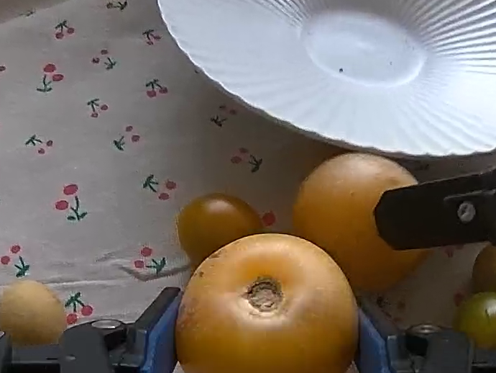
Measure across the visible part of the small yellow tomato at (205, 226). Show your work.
Physical span ≈ 2.8 cm
Edge pixels: (179, 240), (248, 204)
Apparent span = √((248 − 179)² + (240 − 204)²) = 78 px
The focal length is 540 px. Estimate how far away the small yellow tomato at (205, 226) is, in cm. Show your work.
Distance from the camera = focal length × physical span ÷ apparent span = 540 × 2.8 ÷ 78 = 19.4 cm
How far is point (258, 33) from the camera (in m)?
0.25
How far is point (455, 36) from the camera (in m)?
0.28
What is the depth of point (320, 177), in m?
0.18
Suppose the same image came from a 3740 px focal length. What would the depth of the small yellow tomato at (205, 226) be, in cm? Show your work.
Distance from the camera = focal length × physical span ÷ apparent span = 3740 × 2.8 ÷ 78 = 134.3 cm
